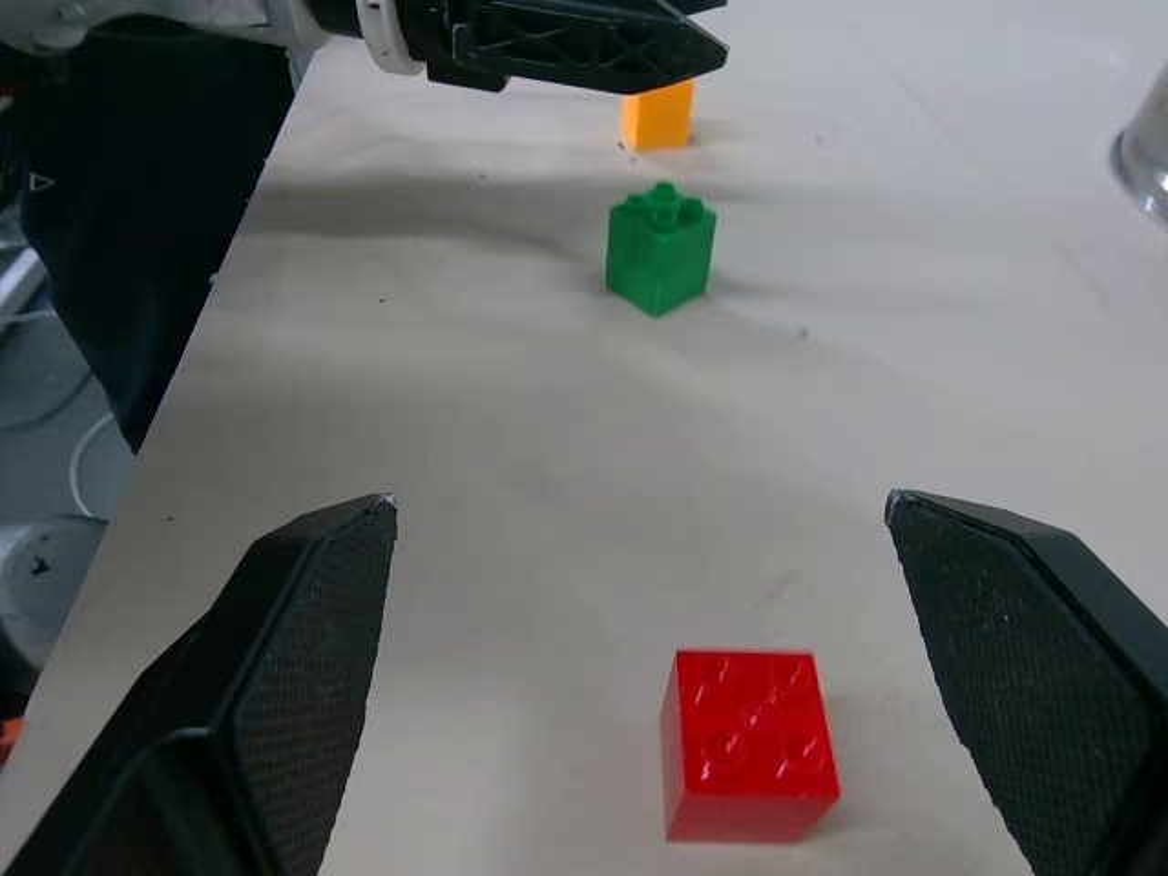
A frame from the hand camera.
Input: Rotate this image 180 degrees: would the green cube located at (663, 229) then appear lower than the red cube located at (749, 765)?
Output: yes
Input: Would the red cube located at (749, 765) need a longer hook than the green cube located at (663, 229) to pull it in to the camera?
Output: no
